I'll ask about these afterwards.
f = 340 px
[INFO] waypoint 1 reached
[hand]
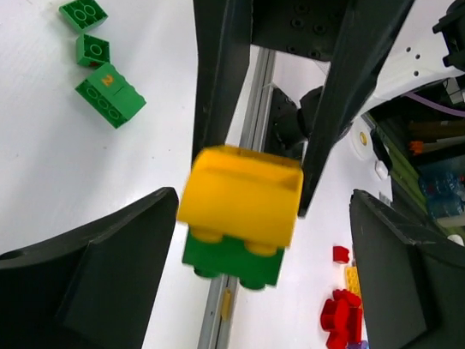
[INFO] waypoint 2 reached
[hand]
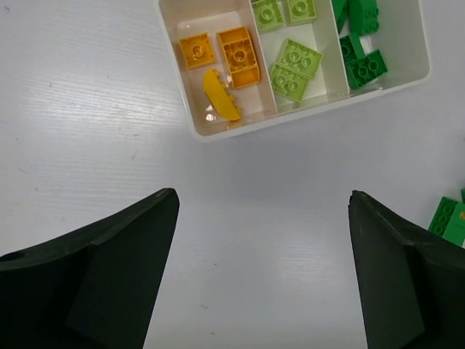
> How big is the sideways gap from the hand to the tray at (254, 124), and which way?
Left: 1.1 cm
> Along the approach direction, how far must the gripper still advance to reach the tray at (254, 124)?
About 15.2 cm
